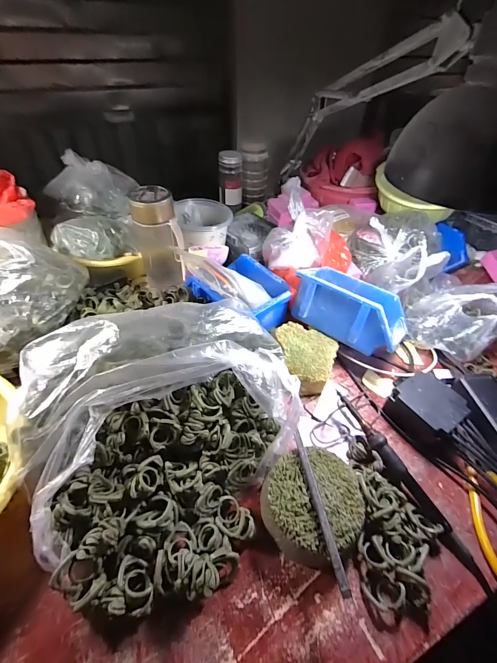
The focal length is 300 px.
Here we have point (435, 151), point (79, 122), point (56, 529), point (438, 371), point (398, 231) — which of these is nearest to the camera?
point (435, 151)

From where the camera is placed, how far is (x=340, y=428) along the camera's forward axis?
0.417 meters

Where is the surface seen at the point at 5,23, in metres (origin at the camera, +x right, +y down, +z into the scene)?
(-0.653, -0.830, 0.817)

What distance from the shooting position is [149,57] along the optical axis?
99.3 cm

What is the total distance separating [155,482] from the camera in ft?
1.106

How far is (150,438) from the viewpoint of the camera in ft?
1.129

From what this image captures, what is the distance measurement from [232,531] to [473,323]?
0.462m

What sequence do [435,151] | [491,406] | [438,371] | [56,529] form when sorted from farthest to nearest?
[438,371] > [491,406] > [56,529] > [435,151]

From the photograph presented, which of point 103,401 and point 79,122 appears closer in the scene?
point 103,401

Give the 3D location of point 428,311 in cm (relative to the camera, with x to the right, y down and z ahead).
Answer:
(30.5, -3.4, 50.7)

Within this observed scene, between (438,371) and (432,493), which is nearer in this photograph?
(432,493)

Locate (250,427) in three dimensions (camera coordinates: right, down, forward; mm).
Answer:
(4, 123, 391)

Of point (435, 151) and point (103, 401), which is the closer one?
point (435, 151)

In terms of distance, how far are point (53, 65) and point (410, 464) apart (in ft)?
4.475

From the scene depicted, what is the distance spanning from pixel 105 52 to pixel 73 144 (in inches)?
11.62

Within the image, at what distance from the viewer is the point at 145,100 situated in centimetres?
105.4

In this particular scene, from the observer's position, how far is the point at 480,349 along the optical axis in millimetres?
477

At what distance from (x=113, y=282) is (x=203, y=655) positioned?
511mm

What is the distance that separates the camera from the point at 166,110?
1083mm

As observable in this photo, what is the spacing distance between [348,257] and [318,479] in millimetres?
388

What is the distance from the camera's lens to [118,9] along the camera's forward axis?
89.8 centimetres

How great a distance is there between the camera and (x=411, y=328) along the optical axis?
51.6 cm

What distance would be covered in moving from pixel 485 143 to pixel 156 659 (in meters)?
0.504
